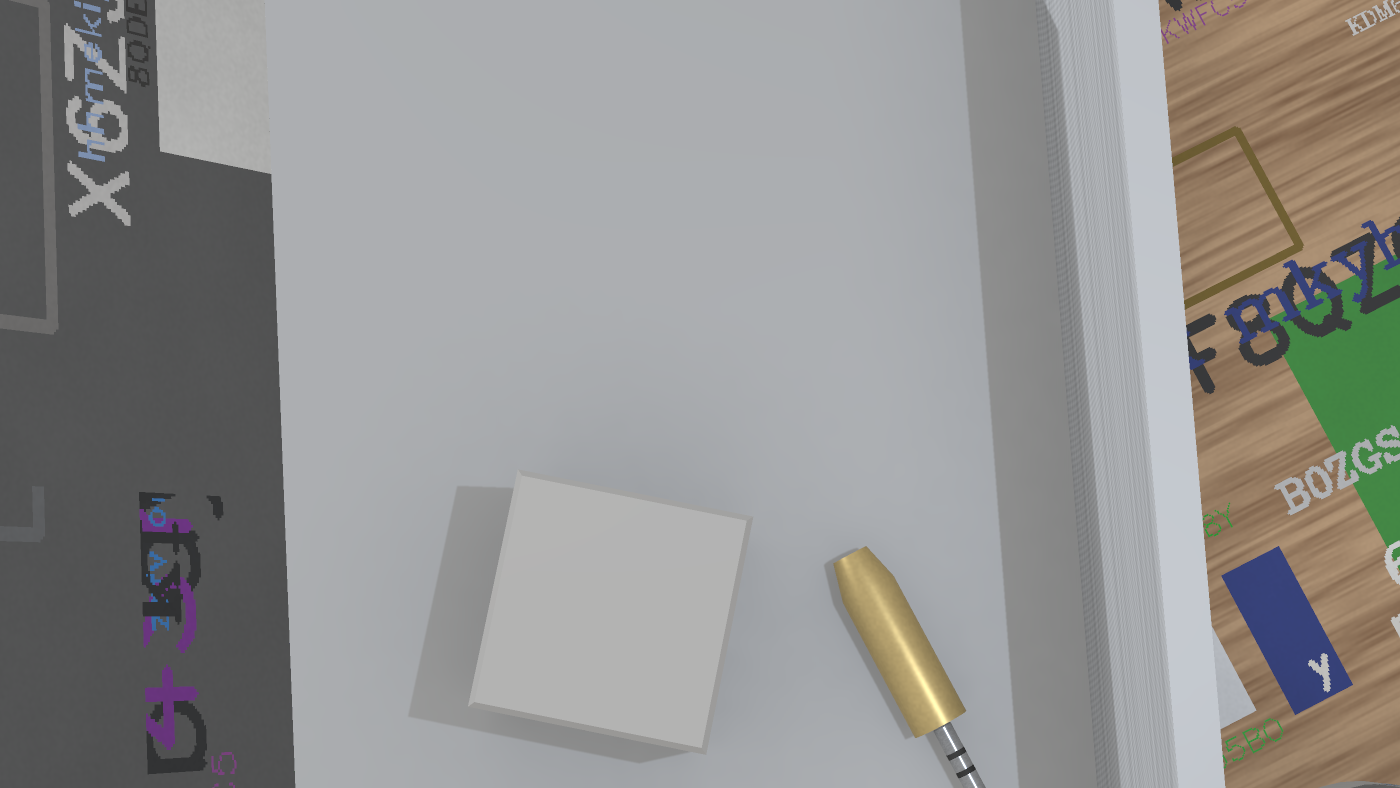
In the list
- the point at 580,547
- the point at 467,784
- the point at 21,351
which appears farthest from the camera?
the point at 467,784

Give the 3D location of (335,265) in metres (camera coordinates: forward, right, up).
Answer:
(0.444, -0.067, 0.024)

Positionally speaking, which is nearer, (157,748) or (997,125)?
(157,748)

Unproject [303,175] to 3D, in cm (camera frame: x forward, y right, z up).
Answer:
(44.6, -7.3, 4.0)

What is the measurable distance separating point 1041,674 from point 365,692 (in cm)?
12.1

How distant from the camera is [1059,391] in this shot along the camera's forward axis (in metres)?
0.44

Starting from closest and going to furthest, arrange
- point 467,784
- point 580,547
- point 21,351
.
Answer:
point 21,351, point 580,547, point 467,784

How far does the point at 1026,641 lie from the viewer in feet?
1.43

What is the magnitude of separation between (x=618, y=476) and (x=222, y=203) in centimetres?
13.3

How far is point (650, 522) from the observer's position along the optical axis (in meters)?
0.40

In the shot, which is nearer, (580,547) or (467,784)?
(580,547)

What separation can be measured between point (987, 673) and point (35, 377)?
7.91 inches

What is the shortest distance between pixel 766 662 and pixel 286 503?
3.59 inches

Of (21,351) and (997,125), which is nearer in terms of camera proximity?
(21,351)

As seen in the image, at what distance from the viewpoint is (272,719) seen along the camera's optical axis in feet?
1.05

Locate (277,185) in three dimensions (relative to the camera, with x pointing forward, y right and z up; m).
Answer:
(0.446, -0.078, 0.038)

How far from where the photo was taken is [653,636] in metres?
0.40

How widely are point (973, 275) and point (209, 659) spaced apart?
18.4cm

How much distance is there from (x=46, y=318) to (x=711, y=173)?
0.17 metres

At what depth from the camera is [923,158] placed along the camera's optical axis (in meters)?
0.45

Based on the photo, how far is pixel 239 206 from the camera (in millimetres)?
326

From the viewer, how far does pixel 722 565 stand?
39.9cm

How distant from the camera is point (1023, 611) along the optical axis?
438 mm
